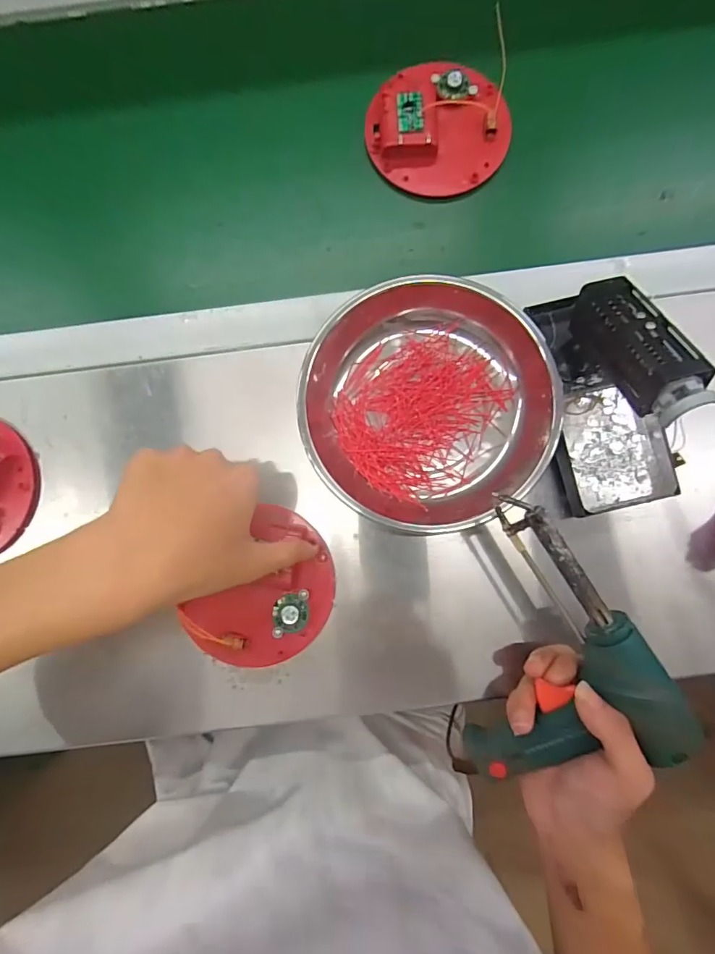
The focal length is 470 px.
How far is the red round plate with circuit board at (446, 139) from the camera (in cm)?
39.9
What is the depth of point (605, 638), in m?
0.291
